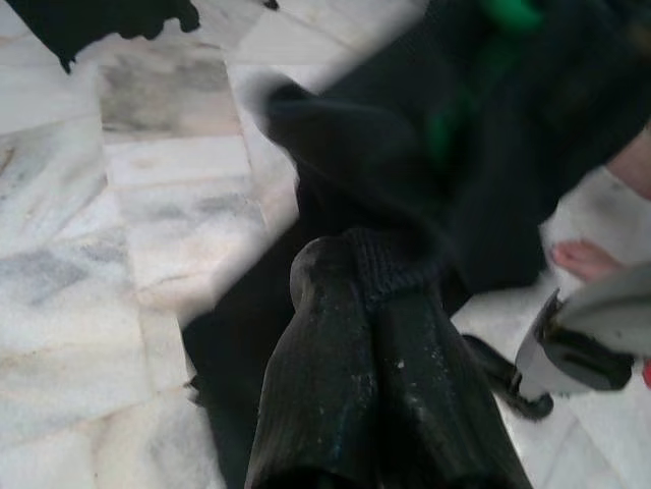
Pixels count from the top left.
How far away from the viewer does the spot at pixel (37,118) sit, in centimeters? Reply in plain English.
From where the picture was taken, the spot at pixel (37,118) is about 91.8 centimeters away.

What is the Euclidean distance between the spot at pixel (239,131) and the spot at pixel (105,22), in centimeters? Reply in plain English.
Measured point to point, the spot at pixel (239,131) and the spot at pixel (105,22) are 33.9 centimeters apart.

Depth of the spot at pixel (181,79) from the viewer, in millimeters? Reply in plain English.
Relative to the camera, the spot at pixel (181,79) sits at a depth of 969 millimeters.

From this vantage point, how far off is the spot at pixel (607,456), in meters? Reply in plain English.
The depth of the spot at pixel (607,456) is 0.697 meters.

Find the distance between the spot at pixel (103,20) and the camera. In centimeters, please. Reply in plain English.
The spot at pixel (103,20) lies at roughly 82.4 centimeters from the camera.

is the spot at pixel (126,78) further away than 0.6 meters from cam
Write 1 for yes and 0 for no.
1

